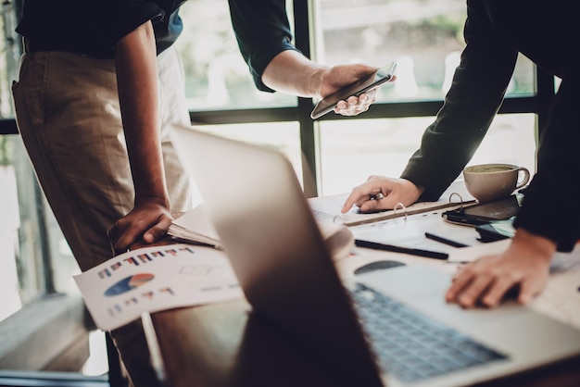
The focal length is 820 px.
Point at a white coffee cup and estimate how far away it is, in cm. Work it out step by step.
Position in the image: (494, 181)
Opposite edges: (465, 183), (529, 177)
Span in pixels = √((529 - 465)² + (183 - 177)²) = 64 px
Real span ≈ 10.2 cm
Depth = focal length · real span / span in pixels = 820 · 10.2 / 64 = 130.7 cm
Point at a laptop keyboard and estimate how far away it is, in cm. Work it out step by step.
Position in the image: (415, 339)
Opposite edges: (354, 300), (506, 357)
Span in pixels = √((506 - 354)² + (357 - 300)²) = 162 px
Real span ≈ 16.1 cm
Depth = focal length · real span / span in pixels = 820 · 16.1 / 162 = 81.5 cm
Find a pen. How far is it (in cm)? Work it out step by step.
Position in the image: (401, 249)
Opposite edges: (355, 242), (448, 256)
Span in pixels = √((448 - 355)² + (256 - 242)²) = 94 px
Real span ≈ 12.4 cm
Depth = focal length · real span / span in pixels = 820 · 12.4 / 94 = 108.2 cm
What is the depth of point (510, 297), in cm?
89.4
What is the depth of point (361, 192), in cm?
135.2
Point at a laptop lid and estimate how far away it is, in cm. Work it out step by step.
Position in the image: (276, 247)
Opposite edges: (196, 131), (365, 384)
Span in pixels = √((365 - 196)² + (384 - 131)²) = 304 px
Real span ≈ 29.8 cm
Depth = focal length · real span / span in pixels = 820 · 29.8 / 304 = 80.4 cm
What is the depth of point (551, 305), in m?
0.88
